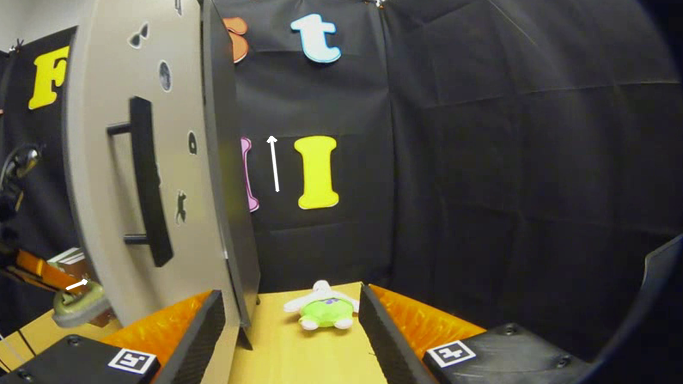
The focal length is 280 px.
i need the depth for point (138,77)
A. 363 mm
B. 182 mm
B

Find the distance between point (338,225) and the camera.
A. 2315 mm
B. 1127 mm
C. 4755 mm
B

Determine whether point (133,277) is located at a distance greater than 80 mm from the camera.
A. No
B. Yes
B

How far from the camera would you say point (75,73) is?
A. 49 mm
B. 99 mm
B

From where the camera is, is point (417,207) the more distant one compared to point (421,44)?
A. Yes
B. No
A

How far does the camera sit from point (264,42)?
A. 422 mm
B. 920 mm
B

